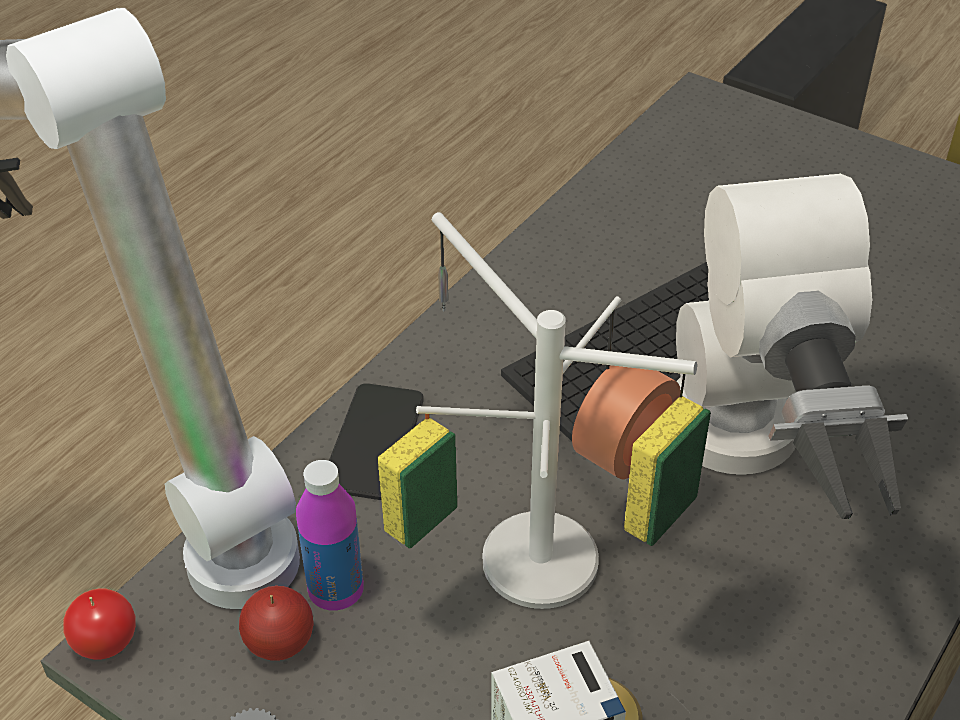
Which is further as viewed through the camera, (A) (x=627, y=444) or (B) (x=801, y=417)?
(A) (x=627, y=444)

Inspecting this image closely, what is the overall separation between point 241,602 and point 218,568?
39mm

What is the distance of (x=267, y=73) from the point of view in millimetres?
3196

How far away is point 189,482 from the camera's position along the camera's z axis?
1.177 metres

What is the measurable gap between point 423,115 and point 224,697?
6.808 feet

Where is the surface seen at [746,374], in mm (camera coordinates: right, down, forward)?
(260, 14, 1289)

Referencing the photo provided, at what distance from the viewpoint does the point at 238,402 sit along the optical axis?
2.388 meters

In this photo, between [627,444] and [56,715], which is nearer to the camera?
[627,444]

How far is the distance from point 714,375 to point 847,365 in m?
0.275

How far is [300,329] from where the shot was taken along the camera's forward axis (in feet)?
8.298

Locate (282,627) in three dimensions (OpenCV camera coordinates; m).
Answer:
(-0.175, 0.237, 1.169)

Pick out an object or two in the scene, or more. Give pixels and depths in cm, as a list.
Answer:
- plug (443,286): 123.0 cm

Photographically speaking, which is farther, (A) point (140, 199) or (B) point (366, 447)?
(B) point (366, 447)

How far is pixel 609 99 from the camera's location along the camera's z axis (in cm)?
310.8

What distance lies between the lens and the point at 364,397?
144.1cm

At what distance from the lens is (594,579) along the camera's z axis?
4.159 feet

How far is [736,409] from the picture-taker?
1.341 m

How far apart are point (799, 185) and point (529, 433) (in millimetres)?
409
